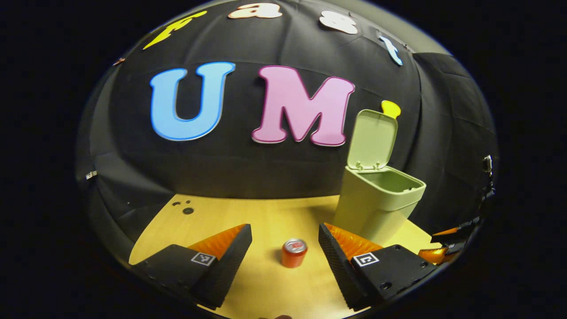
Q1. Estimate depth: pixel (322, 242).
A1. Around 128mm.

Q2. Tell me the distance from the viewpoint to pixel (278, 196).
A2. Around 604mm.

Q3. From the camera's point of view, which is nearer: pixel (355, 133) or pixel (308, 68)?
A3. Pixel (355, 133).

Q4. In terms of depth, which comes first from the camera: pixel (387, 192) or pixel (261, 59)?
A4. Pixel (387, 192).

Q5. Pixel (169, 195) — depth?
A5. Around 506mm.

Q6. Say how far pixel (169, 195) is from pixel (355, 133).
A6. Around 803mm.

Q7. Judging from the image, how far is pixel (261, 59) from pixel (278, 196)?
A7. Around 623mm.

